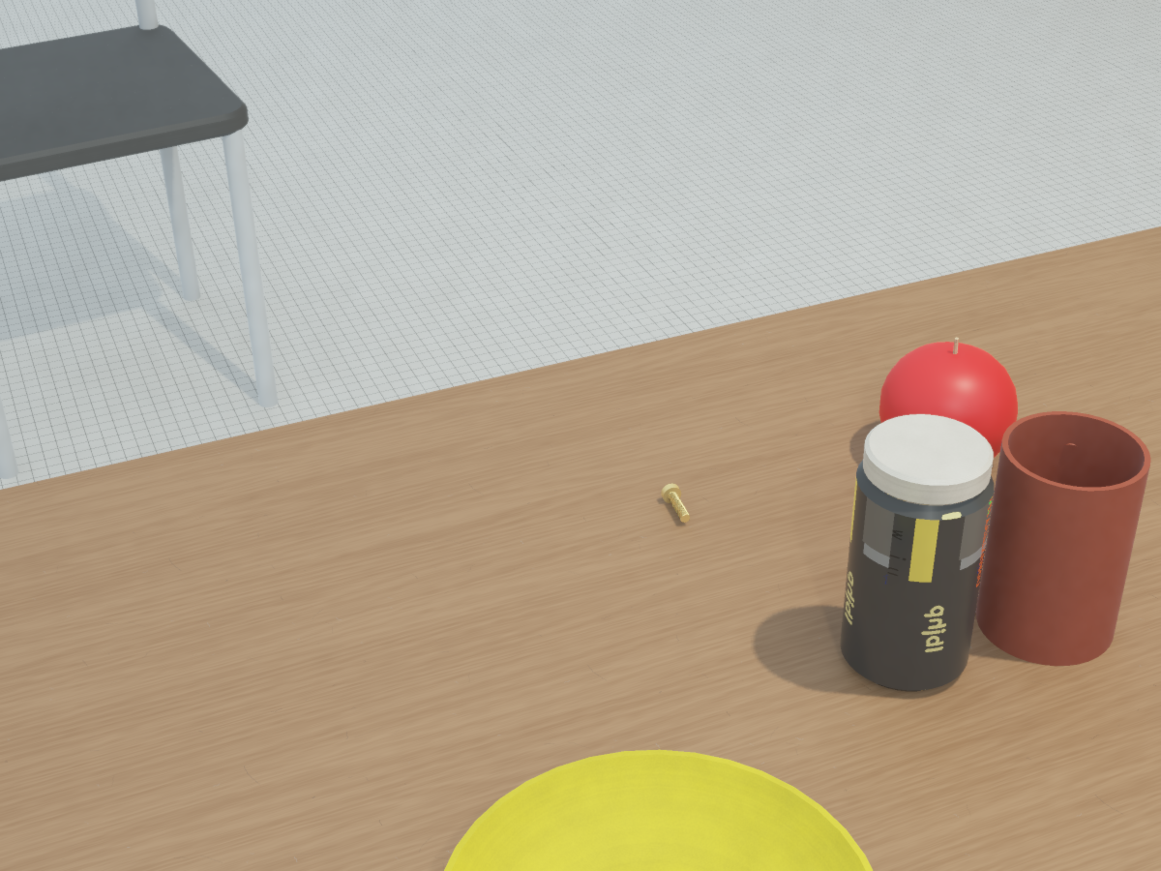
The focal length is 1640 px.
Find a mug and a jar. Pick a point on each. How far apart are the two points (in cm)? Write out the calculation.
Mug: at (1060, 536), depth ≈ 81.5 cm
Jar: at (916, 552), depth ≈ 78.8 cm
Gap in the image plane ≈ 7.7 cm
Depth gap = 81.5 - 78.8 = 2.7 cm
Total distance = sqrt(gap in the image plane^2 + depth gap^2) = sqrt(7.7^2 + 2.7^2) = 8.2 cm
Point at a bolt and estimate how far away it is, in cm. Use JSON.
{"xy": [673, 498], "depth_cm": 97.5}
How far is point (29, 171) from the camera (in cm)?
207.9
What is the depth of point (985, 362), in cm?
97.7
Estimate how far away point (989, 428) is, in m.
0.97
